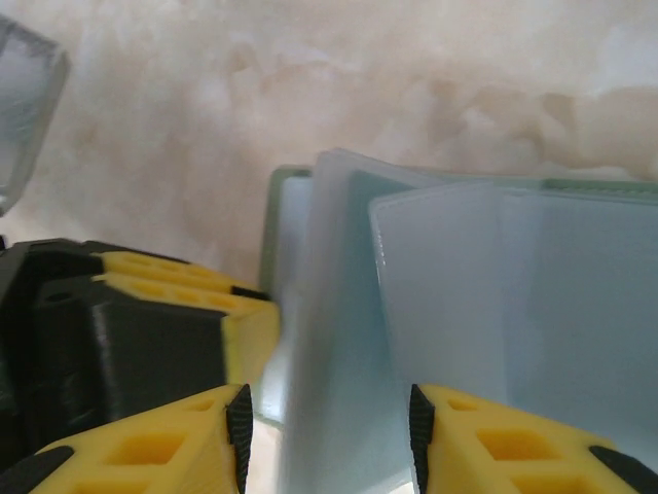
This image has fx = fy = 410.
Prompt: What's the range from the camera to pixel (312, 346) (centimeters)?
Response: 9.2

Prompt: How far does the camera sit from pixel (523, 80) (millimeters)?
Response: 127

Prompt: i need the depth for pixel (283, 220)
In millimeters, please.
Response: 167

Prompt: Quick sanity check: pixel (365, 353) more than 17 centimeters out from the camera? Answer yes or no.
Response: No.

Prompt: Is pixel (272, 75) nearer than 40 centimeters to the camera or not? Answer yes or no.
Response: Yes.

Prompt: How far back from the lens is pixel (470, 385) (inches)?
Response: 4.2

